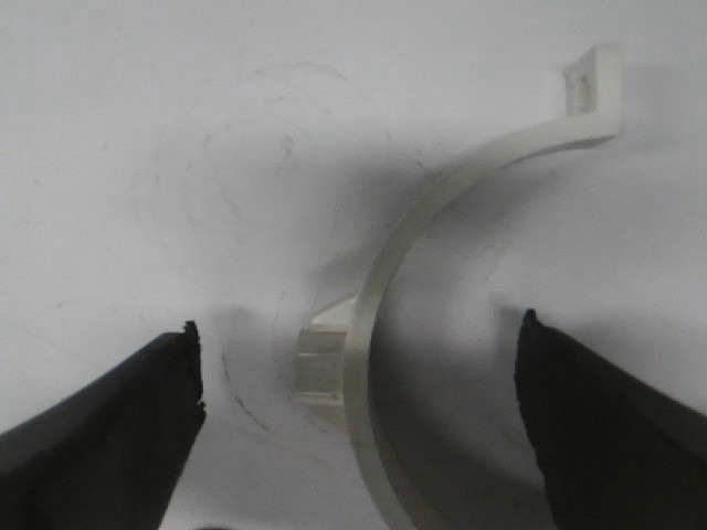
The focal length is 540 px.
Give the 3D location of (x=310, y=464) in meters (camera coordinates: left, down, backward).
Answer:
(0.012, 0.059, -0.145)

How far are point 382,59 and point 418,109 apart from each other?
0.017m

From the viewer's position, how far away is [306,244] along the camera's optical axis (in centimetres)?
14.6

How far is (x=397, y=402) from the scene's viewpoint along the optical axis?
0.144m

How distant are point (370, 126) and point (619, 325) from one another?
8.3cm

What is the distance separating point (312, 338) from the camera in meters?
0.139

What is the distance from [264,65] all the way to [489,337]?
0.310 ft

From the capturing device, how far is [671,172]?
14.0cm

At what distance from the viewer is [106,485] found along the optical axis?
7.8cm

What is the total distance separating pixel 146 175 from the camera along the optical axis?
14.9cm

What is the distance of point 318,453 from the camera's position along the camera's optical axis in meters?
0.145

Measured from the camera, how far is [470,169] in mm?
142

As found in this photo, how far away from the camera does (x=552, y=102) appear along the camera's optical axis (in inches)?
5.59

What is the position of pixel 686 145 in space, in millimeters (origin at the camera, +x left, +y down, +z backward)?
(-85, -24, -140)

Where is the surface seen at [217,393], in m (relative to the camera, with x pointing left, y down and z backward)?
(0.037, 0.041, -0.147)

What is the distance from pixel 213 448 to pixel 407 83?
11.1cm

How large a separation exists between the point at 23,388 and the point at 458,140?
13.7 centimetres

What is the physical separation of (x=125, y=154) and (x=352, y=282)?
0.236 ft
